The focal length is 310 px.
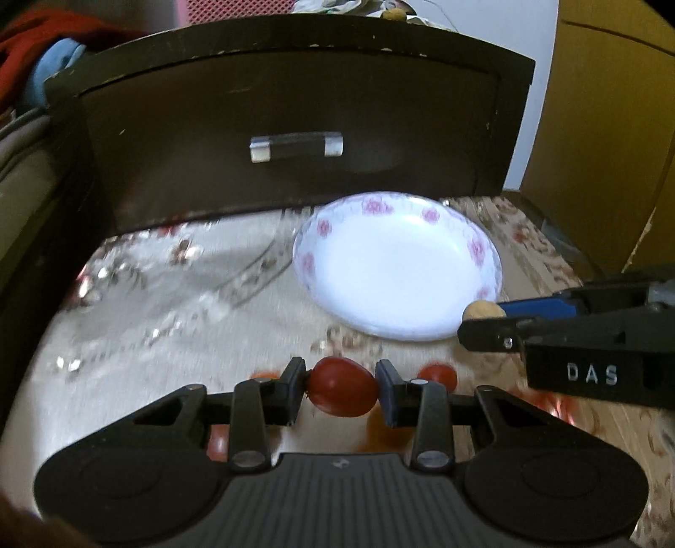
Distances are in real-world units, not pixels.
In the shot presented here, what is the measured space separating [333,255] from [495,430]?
23.2 centimetres

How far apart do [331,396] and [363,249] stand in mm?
186

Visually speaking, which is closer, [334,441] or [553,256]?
[334,441]

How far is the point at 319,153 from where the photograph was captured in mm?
283

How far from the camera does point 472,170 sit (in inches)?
13.51

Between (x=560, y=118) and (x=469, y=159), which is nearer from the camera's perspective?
(x=469, y=159)

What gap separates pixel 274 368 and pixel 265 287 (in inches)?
3.18

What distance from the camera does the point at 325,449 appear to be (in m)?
0.18

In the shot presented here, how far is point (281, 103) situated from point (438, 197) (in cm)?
21.7

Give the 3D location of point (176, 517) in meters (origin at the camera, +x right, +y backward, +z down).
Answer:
(-0.029, -0.039, 0.040)

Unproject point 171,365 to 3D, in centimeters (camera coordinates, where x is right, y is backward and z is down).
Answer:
(-12.8, -20.9, 5.5)

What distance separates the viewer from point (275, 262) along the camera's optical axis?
0.951 ft

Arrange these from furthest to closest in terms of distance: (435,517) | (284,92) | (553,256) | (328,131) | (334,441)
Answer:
1. (553,256)
2. (328,131)
3. (284,92)
4. (334,441)
5. (435,517)

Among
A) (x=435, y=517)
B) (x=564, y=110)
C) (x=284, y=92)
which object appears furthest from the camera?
(x=564, y=110)

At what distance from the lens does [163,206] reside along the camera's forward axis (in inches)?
11.76

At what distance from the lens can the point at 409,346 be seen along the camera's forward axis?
234mm

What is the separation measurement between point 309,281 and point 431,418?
0.17m

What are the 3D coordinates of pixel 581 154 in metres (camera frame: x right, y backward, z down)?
(0.618, -0.566, -0.352)

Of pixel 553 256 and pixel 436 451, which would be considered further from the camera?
pixel 553 256

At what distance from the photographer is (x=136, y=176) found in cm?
26.5

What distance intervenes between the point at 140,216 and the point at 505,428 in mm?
374

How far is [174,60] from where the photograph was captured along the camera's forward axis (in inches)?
7.62

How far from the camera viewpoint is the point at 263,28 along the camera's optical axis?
0.638ft
